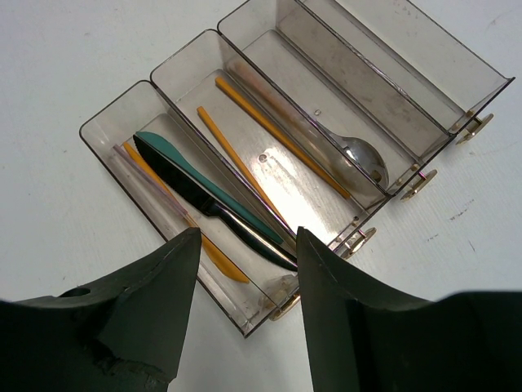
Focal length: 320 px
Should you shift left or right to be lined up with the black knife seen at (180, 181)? Left
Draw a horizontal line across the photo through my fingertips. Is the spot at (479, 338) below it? Yes
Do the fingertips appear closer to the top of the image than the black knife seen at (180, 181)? No
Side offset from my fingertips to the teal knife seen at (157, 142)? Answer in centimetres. Left: 10.3 cm
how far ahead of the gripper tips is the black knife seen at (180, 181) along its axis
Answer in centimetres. 13.5 cm
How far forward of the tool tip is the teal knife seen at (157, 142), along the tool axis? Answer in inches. 6.8 in
